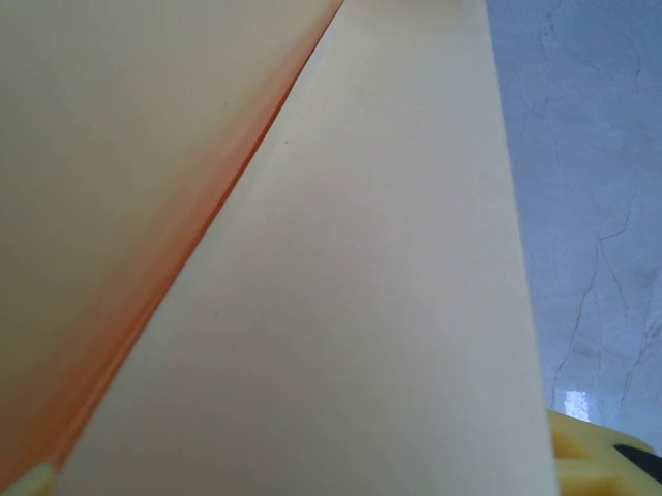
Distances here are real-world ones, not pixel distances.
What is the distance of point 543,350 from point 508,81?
197 mm

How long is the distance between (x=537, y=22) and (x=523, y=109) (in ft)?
0.410

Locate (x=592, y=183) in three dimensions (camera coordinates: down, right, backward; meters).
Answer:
(-0.036, 0.147, -0.221)

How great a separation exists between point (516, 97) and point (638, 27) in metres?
0.156

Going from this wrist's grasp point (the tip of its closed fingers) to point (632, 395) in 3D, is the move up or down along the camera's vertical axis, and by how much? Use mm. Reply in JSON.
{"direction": "down", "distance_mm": 21}

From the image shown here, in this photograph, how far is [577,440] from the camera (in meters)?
0.064

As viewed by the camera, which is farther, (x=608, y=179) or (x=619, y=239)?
(x=608, y=179)

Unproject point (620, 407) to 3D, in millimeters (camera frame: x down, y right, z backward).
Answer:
(60, 112, -153)

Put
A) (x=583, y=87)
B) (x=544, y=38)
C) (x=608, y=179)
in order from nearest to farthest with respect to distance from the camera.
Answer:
1. (x=608, y=179)
2. (x=583, y=87)
3. (x=544, y=38)

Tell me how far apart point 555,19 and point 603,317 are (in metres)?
0.277

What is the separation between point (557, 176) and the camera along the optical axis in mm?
224

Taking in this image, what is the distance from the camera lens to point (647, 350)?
0.543ft

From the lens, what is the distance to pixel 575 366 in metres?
0.162

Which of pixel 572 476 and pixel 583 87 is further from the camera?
pixel 583 87

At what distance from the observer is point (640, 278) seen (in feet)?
0.609

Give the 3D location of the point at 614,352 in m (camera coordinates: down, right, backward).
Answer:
(0.043, 0.119, -0.165)

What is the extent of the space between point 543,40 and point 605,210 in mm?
174

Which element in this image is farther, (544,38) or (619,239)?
(544,38)

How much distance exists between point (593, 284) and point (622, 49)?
229 mm

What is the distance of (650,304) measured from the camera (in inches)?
7.01

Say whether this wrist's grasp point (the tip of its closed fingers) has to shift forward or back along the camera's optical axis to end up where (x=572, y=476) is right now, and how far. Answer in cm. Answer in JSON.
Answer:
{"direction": "back", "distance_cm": 3.6}

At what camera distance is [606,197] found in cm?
21.5

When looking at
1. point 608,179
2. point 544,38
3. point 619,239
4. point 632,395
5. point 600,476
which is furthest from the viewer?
point 544,38

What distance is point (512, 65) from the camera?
0.289m

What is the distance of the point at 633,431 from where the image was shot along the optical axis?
0.148m

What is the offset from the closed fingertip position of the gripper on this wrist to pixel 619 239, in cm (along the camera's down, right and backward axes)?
(-4.0, 14.5, -10.6)

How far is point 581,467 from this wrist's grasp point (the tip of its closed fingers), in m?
0.051
